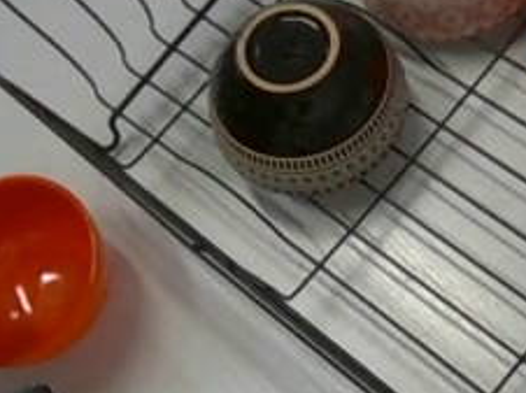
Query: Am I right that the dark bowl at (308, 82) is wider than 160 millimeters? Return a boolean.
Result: False
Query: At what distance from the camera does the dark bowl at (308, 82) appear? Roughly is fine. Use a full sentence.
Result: From the viewpoint of this photo, the dark bowl at (308, 82) is 458 millimeters away.
